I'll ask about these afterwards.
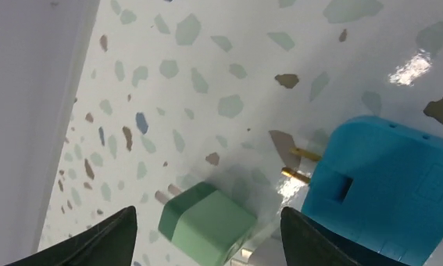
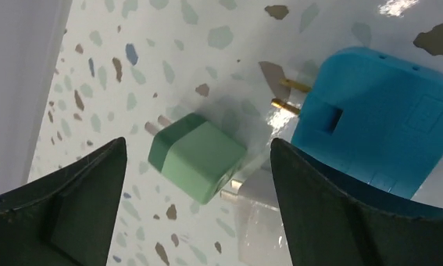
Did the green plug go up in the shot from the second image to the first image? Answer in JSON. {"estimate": "no"}
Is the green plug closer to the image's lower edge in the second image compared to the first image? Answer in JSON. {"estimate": "no"}
